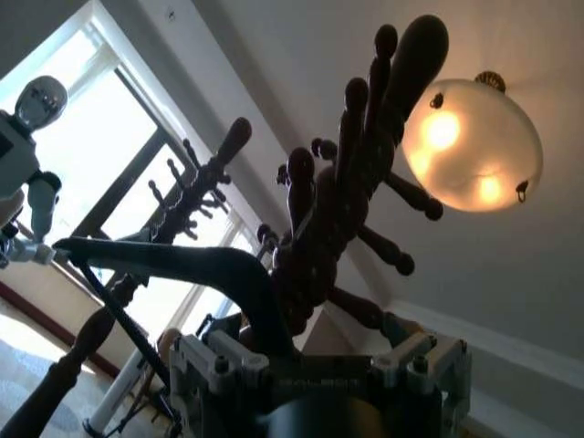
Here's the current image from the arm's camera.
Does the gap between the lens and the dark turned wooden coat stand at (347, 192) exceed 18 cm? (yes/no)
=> Yes
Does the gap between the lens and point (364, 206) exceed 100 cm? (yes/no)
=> No
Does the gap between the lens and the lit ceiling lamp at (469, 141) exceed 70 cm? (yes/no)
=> Yes
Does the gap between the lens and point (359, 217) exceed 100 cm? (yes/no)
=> No
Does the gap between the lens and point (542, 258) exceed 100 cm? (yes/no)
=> Yes
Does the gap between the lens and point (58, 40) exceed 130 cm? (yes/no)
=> Yes
